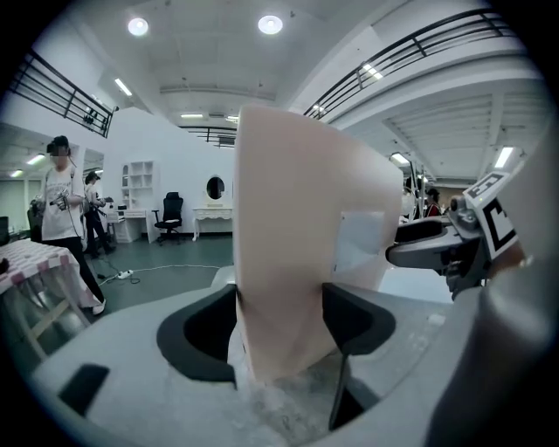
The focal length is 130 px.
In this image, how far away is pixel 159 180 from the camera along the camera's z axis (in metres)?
2.44

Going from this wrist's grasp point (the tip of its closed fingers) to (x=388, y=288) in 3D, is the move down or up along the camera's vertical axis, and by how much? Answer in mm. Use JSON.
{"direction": "down", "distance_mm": 125}

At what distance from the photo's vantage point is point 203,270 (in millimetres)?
1627

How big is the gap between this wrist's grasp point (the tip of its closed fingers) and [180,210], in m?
3.45

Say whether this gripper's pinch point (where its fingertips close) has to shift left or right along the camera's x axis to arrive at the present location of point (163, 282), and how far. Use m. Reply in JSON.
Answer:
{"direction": "left", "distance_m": 1.407}

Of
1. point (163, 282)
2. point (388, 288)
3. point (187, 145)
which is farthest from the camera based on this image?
point (187, 145)

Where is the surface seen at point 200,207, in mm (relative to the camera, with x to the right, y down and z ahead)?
(-1926, -282, 2942)

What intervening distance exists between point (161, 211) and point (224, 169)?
6.213 ft

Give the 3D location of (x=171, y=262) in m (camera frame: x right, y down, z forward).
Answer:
(-1.676, 0.680, 1.666)

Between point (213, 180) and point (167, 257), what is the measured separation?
2.03 meters

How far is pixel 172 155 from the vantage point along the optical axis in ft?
8.16

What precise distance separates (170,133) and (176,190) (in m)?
1.49

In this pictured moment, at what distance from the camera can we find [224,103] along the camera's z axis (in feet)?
16.49

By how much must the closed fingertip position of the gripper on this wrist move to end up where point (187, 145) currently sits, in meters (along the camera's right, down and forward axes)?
(-2.253, -1.853, 2.484)

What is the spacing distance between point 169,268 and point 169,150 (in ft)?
9.06

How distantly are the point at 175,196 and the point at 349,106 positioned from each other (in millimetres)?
3962

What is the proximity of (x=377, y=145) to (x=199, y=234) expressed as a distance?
5.09m

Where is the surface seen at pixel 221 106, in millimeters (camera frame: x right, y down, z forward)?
(-2986, -5788, 5265)

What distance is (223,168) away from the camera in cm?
307.6

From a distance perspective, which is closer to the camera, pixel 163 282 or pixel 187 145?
pixel 163 282

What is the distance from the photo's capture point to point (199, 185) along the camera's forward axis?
2.88 metres

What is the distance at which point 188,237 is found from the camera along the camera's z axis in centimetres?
281.8

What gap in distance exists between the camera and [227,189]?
3163 mm

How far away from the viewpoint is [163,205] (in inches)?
99.15

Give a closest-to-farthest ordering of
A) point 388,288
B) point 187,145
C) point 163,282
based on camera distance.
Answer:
point 388,288, point 163,282, point 187,145
